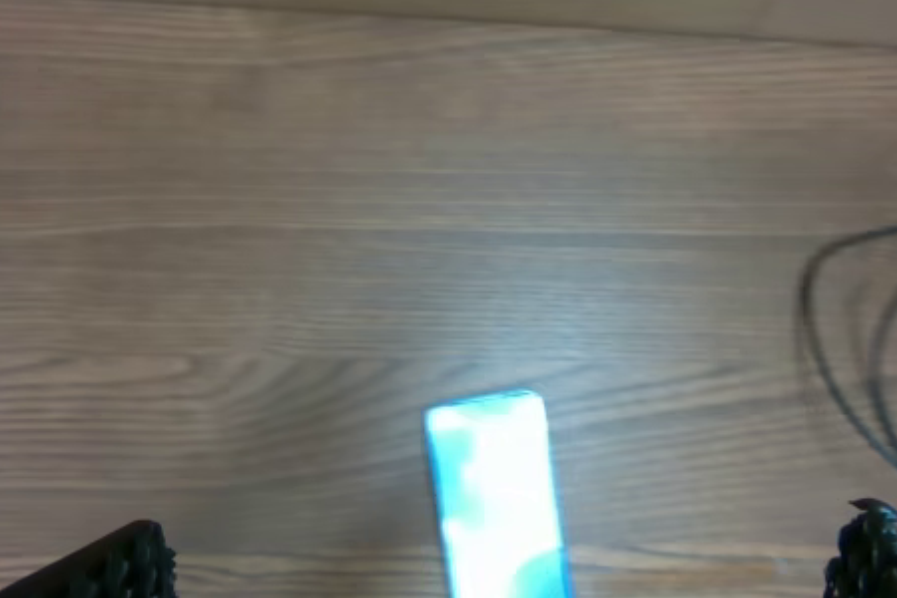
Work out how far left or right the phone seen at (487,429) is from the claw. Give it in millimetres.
Right 1 millimetre
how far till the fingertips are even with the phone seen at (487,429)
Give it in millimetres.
Roughly 280 millimetres
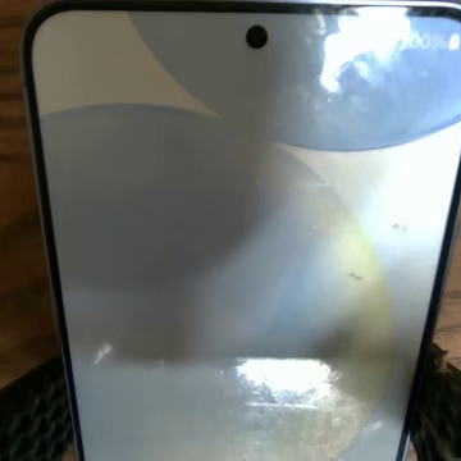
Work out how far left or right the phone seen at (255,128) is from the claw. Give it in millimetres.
Right 6 millimetres
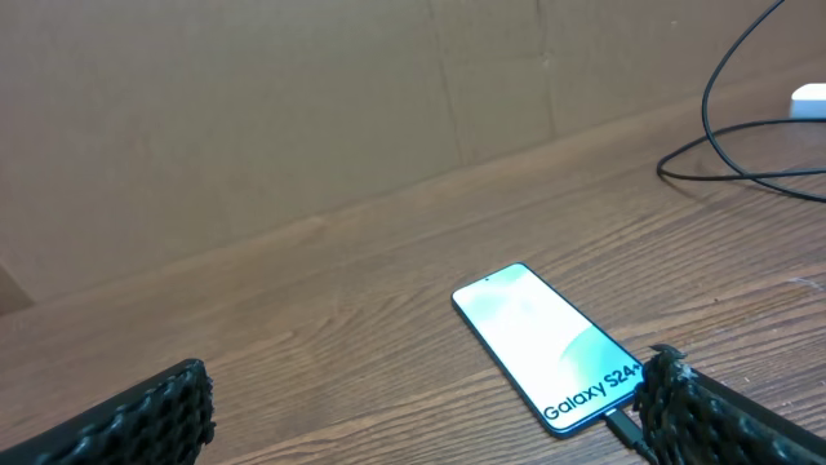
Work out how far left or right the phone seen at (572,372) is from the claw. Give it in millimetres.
Right 105 millimetres
